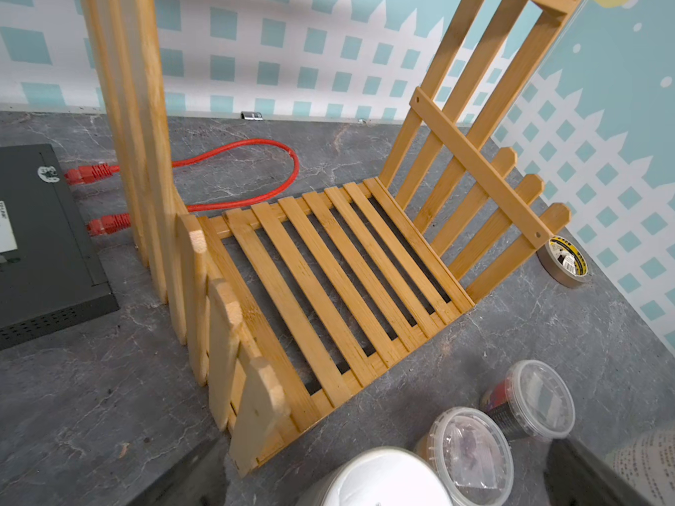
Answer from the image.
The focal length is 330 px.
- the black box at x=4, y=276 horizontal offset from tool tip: 26 centimeters left
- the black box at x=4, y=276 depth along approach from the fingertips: 14 centimeters
